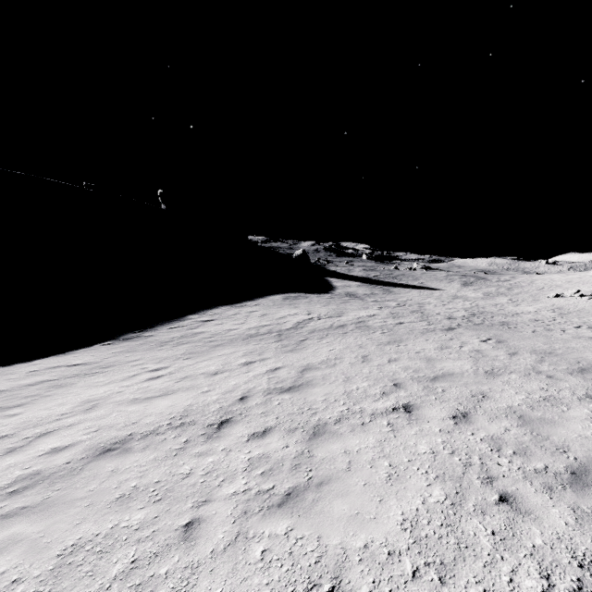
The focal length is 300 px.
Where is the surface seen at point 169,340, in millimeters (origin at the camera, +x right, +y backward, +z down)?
(-6718, -15750, 2387)

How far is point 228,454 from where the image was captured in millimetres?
5527

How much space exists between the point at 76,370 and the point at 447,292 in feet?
123

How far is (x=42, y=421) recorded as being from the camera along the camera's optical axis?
24.7ft

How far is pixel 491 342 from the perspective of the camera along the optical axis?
38.8 ft

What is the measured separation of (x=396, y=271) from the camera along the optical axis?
59438mm

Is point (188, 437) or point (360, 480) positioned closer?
point (360, 480)

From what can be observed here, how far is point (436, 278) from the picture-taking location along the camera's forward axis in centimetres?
4888

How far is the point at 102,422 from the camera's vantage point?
23.7ft

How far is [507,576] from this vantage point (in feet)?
9.60

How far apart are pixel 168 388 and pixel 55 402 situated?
10.3 ft

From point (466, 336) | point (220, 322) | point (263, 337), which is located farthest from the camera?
point (220, 322)

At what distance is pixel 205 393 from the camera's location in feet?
28.2

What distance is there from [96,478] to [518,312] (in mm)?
25078

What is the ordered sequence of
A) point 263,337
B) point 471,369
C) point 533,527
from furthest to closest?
point 263,337 > point 471,369 > point 533,527

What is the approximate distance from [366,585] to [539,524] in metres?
2.26

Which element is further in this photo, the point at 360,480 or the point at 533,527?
the point at 360,480

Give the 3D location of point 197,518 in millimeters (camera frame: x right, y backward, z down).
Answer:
(-1346, -4043, 3039)

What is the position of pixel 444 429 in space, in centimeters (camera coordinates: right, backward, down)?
(286, -571, 258)

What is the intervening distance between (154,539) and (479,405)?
21.6ft

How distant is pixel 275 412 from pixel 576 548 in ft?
17.2

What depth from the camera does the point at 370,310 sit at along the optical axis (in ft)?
74.0
